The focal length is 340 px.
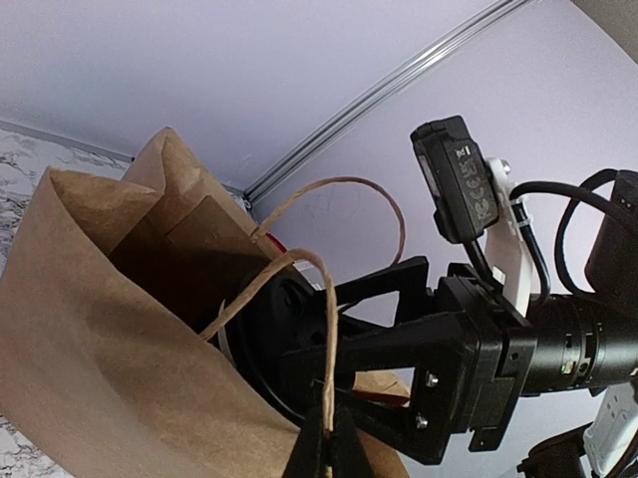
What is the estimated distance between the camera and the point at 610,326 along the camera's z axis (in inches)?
5.14

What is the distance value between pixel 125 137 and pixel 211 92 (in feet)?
0.606

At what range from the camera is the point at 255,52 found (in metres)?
0.512

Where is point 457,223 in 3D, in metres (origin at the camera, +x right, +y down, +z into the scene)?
(0.055, -0.009, 0.133)

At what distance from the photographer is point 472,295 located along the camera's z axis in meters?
0.140

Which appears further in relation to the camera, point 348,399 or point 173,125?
point 173,125

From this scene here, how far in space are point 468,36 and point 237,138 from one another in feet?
1.891

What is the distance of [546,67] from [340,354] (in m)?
0.753

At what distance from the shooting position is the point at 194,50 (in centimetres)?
45.4

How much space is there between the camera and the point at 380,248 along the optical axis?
2.271ft

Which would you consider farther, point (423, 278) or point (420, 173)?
point (420, 173)

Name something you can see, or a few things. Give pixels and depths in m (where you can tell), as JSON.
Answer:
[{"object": "open paper bag", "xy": [110, 329]}, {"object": "metal rail", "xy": [399, 85], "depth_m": 0.697}, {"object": "black lidded cup", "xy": [269, 339], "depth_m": 0.159}]

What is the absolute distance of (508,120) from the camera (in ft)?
1.903

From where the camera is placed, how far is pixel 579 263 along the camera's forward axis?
1.625 ft

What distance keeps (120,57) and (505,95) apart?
71.7 centimetres

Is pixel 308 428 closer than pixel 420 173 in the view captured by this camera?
Yes

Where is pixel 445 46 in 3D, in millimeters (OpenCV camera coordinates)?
(272, -453, 640)

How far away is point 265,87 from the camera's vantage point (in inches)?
23.30
